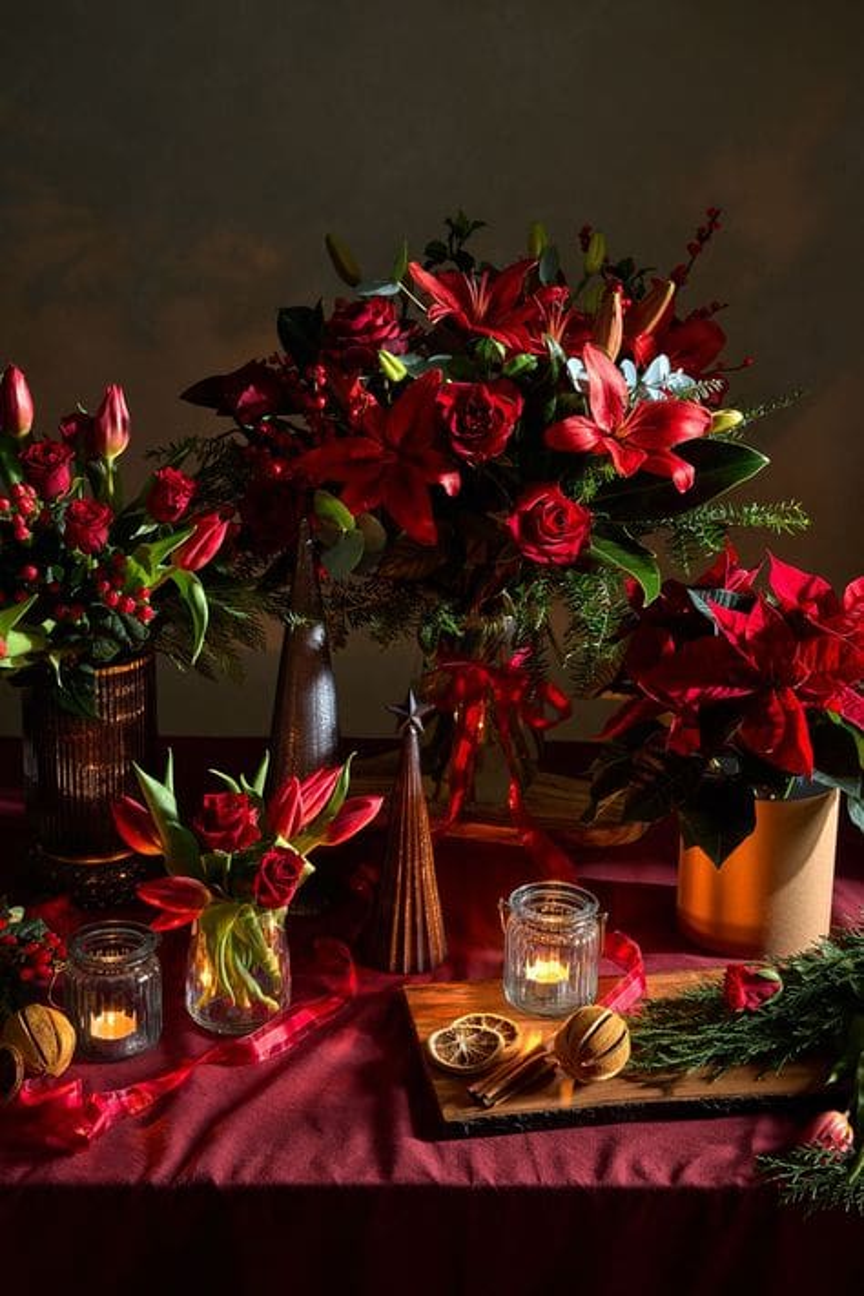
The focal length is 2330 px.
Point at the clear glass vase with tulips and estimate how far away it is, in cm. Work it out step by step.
Location: (237, 877)
Endpoints: (205, 1027), (267, 757)
Apparent size = √((267 - 205)² + (1027 - 757)²) = 277 px
Real size ≈ 22.0 cm
Distance = focal length × real size / apparent size = 2330 × 22.0 / 277 = 185.1 cm
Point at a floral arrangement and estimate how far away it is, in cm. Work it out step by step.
Location: (489, 443)
Endpoints: (177, 454), (762, 411)
Apparent size = √((762 - 177)² + (454 - 411)²) = 587 px
Real size ≈ 50.1 cm
Distance = focal length × real size / apparent size = 2330 × 50.1 / 587 = 198.9 cm
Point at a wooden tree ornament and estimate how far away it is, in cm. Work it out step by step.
Location: (409, 868)
Endpoints: (405, 970), (412, 693)
Apparent size = √((412 - 405)² + (970 - 693)²) = 277 px
Real size ≈ 23.3 cm
Distance = focal length × real size / apparent size = 2330 × 23.3 / 277 = 196.0 cm
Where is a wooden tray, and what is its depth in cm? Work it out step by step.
Location: (589, 1096)
Endpoints: (421, 1052), (815, 1096)
Apparent size = √((815 - 421)² + (1096 - 1052)²) = 396 px
Real size ≈ 30.3 cm
Distance = focal length × real size / apparent size = 2330 × 30.3 / 396 = 178.3 cm
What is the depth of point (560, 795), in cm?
220.9
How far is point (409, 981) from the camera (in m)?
1.963
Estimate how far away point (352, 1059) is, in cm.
185.2
